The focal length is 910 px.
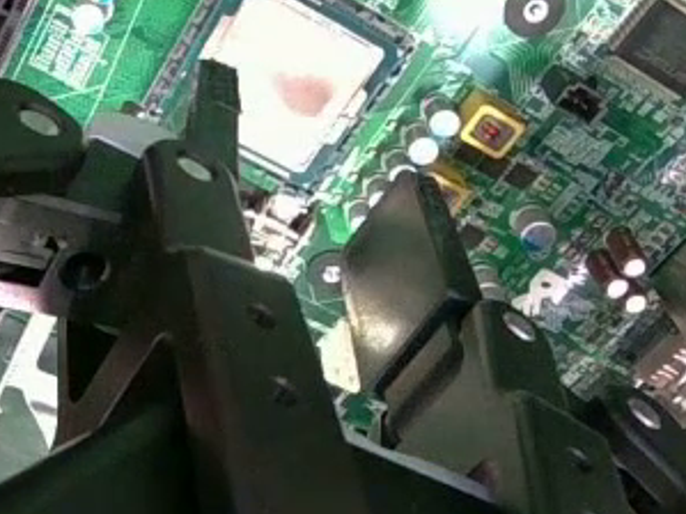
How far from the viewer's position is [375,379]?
0.449 ft

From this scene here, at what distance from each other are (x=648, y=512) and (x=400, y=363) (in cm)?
3.7

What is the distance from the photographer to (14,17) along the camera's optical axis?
0.552 ft

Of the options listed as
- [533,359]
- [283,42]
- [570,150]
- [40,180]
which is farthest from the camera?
[570,150]

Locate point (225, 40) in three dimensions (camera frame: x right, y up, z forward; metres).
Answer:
(-0.023, 0.043, 0.177)

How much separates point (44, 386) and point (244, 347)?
13.3 centimetres

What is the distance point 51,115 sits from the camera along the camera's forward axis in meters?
0.107

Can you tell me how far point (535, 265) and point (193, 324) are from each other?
0.491 feet

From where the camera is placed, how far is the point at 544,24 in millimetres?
187

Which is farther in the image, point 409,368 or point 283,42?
point 283,42

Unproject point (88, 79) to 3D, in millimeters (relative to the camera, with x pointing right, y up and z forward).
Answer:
(-53, 37, 185)

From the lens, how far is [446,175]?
0.201 m

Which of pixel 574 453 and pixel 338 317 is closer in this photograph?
pixel 574 453

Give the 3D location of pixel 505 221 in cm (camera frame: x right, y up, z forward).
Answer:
(3.7, 0.8, 21.4)

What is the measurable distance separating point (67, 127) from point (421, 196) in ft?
0.210

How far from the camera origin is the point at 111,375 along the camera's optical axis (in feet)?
0.322

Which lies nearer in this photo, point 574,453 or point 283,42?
point 574,453

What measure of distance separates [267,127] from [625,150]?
0.260 feet

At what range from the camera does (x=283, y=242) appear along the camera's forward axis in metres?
0.206

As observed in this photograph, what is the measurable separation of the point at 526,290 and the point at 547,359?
10.1 centimetres

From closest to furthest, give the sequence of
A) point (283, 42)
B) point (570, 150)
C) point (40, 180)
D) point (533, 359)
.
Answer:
point (40, 180)
point (533, 359)
point (283, 42)
point (570, 150)

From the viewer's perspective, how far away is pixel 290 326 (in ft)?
0.293

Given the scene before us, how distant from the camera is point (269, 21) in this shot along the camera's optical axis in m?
0.177
